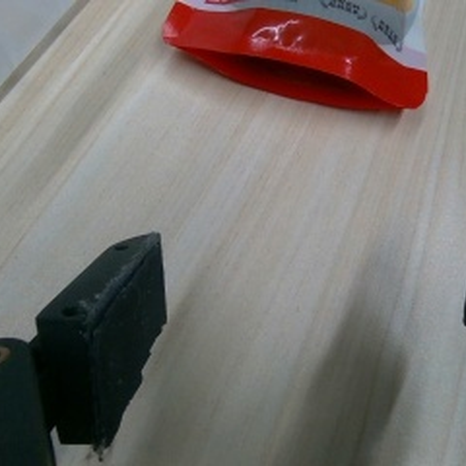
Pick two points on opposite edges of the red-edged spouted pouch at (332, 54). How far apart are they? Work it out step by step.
True size ≈ 8.4 cm
Edge pixels: (193, 54), (424, 54)
Size in pixels = 424 - 193 = 231 px
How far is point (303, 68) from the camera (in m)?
0.15
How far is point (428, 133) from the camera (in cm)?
15.2
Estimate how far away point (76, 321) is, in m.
0.06
